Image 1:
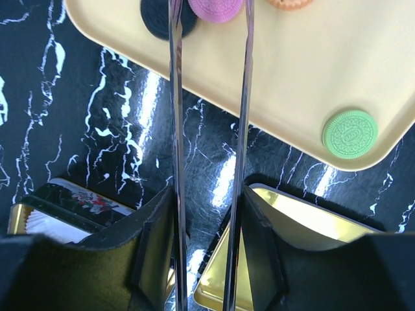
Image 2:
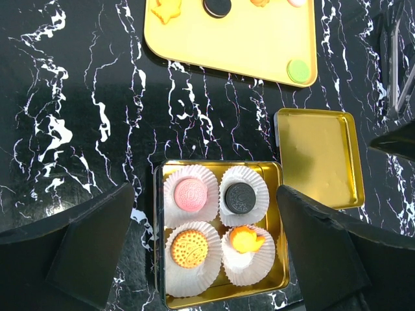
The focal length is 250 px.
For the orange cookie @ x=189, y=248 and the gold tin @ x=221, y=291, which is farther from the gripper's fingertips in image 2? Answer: the gold tin
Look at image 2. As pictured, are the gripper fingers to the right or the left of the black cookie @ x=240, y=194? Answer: left
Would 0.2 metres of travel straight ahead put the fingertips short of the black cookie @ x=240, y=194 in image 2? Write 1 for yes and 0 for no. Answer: 0
